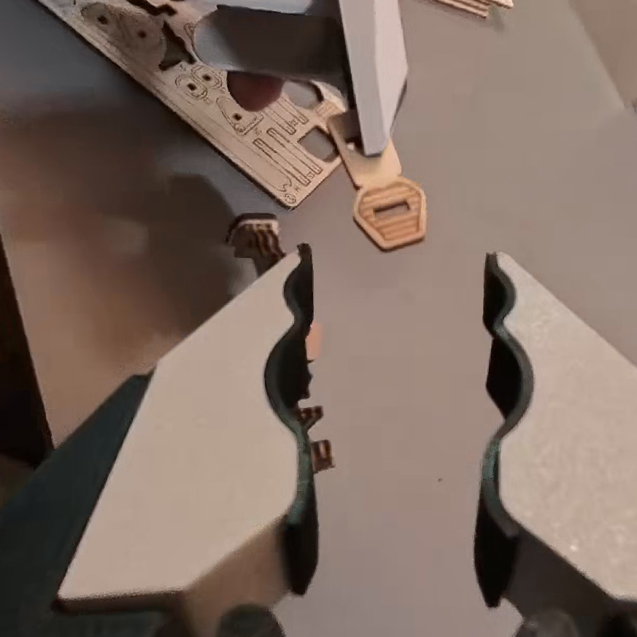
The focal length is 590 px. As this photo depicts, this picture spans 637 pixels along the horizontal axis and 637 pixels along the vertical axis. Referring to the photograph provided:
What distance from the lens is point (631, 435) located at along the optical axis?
3.03 inches

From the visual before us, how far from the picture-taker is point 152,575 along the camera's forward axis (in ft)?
0.224

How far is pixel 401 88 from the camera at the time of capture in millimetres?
154

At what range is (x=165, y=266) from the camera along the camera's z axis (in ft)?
0.692

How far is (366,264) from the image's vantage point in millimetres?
244

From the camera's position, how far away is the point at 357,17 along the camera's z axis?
145 mm

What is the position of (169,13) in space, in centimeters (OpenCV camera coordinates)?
(-6.1, -13.2, 26.2)

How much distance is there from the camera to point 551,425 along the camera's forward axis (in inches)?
3.16

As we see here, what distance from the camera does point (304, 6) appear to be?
0.508ft

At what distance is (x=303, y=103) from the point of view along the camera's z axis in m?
0.272
